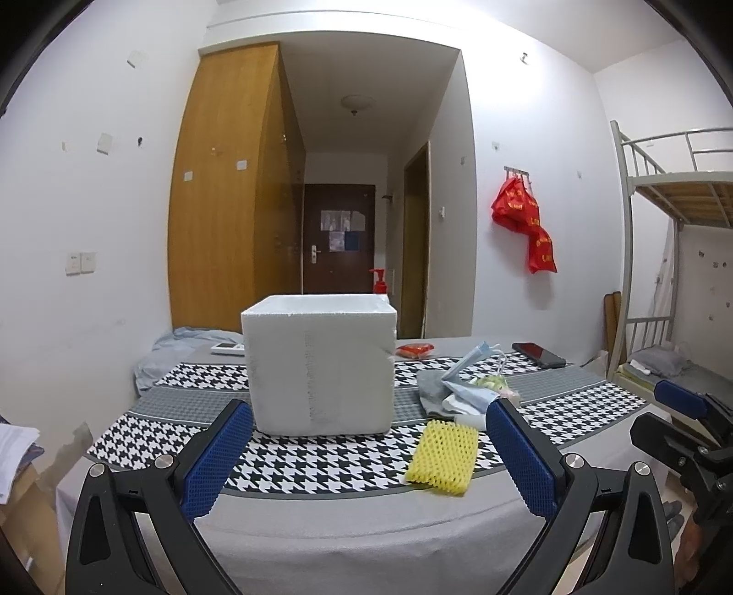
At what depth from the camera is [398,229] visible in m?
3.282

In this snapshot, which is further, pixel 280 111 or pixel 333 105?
pixel 333 105

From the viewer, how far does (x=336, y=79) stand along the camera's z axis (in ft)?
5.764

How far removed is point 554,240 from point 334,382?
1.886 m

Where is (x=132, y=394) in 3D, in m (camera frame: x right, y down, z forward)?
(-1.154, 0.370, 0.981)

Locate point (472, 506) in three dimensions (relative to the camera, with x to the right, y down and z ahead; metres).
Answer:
(0.100, 0.181, 0.215)

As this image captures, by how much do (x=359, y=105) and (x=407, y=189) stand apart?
3.508ft

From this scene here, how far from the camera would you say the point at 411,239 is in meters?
2.938

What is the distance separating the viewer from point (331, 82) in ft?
5.899

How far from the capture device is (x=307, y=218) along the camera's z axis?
3.810m

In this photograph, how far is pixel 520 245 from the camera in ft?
5.015

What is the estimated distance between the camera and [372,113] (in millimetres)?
2429

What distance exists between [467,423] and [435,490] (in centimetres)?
12.8

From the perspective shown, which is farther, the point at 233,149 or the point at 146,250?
the point at 233,149

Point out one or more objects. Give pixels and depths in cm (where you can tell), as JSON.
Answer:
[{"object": "red packet", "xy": [414, 349], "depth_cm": 62.7}, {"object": "houndstooth cloth", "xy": [320, 462], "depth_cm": 28.9}, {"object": "white foam box", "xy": [320, 362], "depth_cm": 31.3}, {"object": "black phone", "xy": [538, 354], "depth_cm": 59.3}, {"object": "bunk bed", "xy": [681, 200]}, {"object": "yellow foam net sleeve", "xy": [442, 457]}]

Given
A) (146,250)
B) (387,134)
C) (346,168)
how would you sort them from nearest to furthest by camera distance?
(146,250)
(387,134)
(346,168)

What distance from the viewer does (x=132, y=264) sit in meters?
1.019

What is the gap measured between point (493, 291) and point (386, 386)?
1.454m
